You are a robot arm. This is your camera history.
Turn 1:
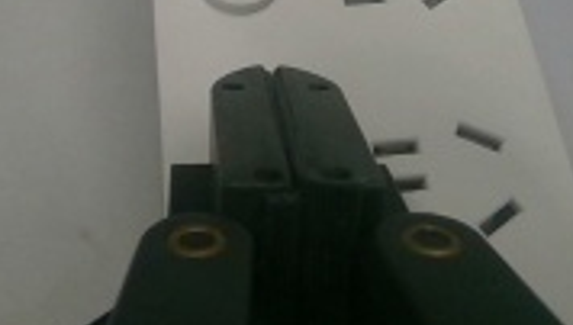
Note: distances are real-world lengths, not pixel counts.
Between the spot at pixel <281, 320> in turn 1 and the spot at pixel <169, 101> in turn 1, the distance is 5.3 cm.
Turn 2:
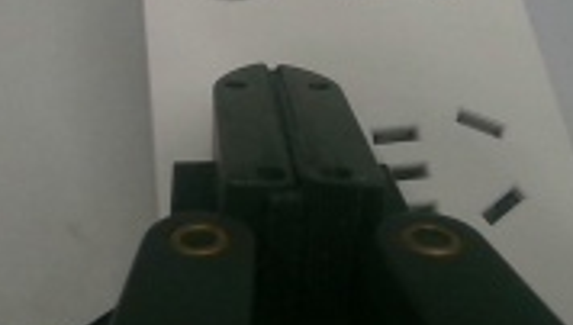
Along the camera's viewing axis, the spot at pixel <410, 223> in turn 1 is 7.5 cm out.
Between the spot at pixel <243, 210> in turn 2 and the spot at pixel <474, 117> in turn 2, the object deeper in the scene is the spot at pixel <474, 117> in turn 2.
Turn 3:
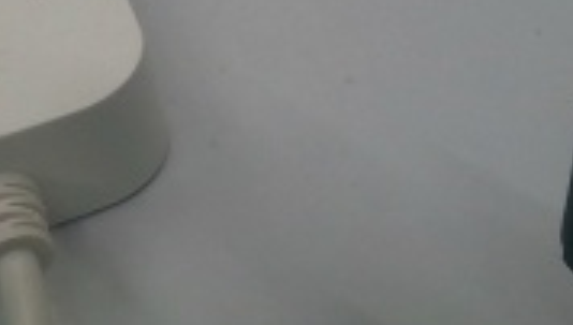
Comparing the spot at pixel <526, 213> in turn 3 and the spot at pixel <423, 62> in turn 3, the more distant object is the spot at pixel <423, 62> in turn 3.
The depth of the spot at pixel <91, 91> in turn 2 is 14.5 cm.
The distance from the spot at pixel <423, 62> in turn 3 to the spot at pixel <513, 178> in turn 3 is 3.6 cm.
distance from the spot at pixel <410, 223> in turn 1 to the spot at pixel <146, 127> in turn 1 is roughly 8.8 cm
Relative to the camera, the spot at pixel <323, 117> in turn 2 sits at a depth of 8.5 cm.
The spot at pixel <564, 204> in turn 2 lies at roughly 11.6 cm from the camera.
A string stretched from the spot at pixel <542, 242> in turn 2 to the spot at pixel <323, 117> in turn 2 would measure 4.7 cm.
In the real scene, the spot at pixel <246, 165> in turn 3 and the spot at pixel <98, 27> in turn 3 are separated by 4.4 cm, point to point.
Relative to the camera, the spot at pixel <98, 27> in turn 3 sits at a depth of 13.0 cm.
